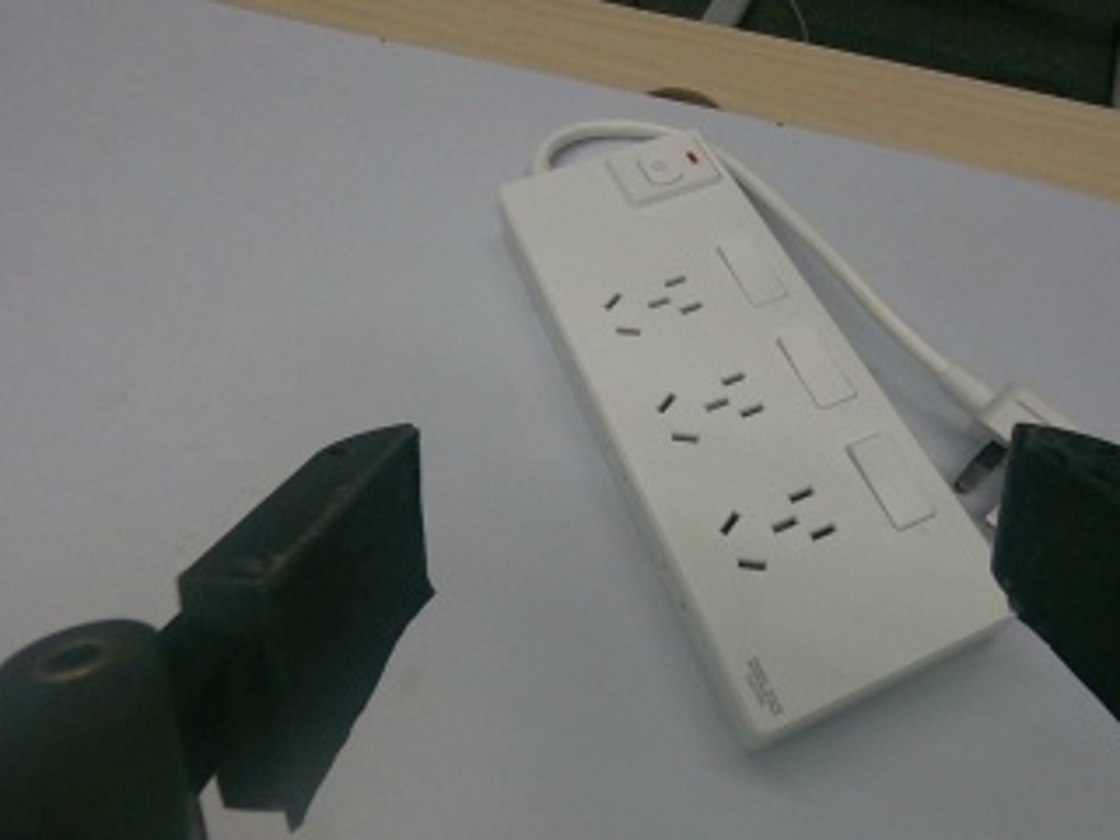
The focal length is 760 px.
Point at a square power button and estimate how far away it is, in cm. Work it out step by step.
Location: (659, 169)
Edge pixels: (621, 182), (707, 153)
Apparent size = sqrt((707 - 621)**2 + (182 - 153)**2) = 91 px
Actual size ~ 3.6 cm
Distance from the camera = focal length * actual size / apparent size = 760 * 3.6 / 91 = 30.1 cm
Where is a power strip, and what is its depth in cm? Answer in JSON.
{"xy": [817, 544], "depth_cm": 21.5}
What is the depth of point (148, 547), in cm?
23.8
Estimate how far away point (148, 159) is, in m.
0.33
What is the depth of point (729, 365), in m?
0.24
